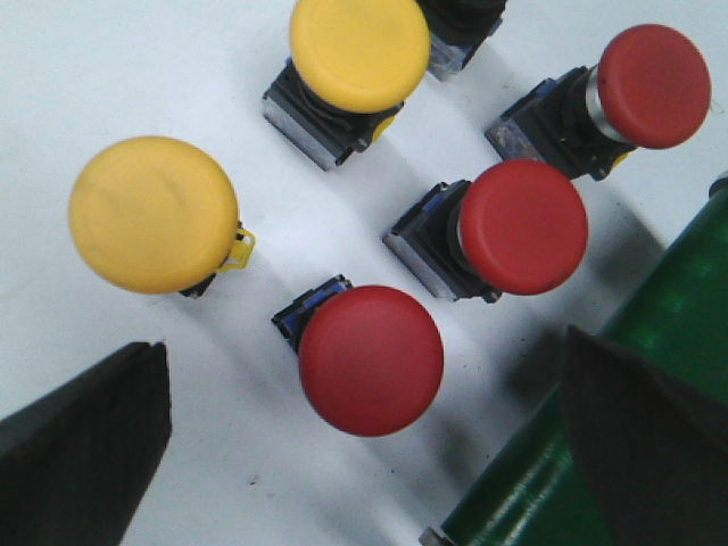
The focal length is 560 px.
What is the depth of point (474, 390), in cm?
22.8
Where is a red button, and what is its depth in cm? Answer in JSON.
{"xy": [372, 357], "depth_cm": 14.2}
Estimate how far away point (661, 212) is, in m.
0.257
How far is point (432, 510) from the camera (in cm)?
21.9
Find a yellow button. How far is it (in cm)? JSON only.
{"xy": [360, 51], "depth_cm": 14.7}
